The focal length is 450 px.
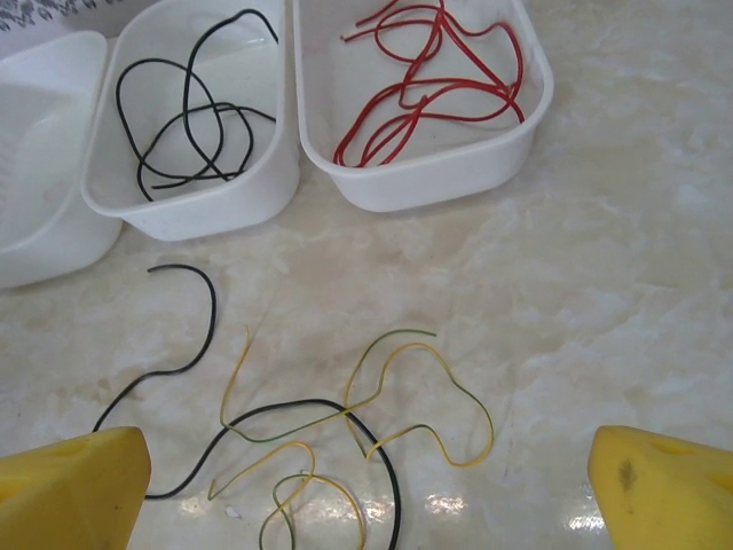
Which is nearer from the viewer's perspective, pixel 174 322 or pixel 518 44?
pixel 518 44

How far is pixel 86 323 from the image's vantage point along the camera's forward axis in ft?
1.176

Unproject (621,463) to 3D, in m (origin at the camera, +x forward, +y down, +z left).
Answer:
(0.084, 0.035, -0.048)

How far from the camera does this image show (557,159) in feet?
1.056

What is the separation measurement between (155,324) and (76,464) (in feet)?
0.959

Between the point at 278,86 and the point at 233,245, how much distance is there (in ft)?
0.410

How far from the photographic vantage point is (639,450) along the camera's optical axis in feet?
0.259

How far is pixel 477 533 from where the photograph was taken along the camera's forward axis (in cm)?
23.6

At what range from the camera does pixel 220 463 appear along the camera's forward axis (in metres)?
0.284

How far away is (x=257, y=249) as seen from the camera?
35.0 centimetres

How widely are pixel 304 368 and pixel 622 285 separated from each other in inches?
8.15

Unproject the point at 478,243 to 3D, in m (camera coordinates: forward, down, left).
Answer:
(0.308, -0.025, -0.076)

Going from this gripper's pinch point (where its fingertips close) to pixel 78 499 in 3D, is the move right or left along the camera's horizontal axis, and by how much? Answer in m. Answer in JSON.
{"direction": "left", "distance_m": 0.047}

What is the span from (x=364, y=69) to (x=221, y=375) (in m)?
0.287

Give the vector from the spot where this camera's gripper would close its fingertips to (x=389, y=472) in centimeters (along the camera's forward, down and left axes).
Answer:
(16.4, 7.5, -1.3)

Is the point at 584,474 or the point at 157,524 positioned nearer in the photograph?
the point at 584,474

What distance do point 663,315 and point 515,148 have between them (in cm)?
13.1

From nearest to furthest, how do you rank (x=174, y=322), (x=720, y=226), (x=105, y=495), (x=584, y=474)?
1. (x=105, y=495)
2. (x=584, y=474)
3. (x=720, y=226)
4. (x=174, y=322)

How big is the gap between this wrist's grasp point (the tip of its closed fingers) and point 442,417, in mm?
183

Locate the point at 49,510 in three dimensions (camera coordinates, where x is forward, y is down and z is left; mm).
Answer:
(66, 34, 47)

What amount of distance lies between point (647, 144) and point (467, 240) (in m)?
0.142

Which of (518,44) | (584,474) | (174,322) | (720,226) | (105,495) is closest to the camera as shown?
(105,495)

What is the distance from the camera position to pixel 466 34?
388 millimetres

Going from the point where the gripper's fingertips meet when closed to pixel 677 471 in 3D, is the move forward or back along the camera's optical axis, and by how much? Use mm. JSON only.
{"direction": "back", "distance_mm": 23}

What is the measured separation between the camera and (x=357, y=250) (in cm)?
32.9

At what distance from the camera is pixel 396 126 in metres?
0.365

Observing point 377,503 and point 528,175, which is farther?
point 528,175
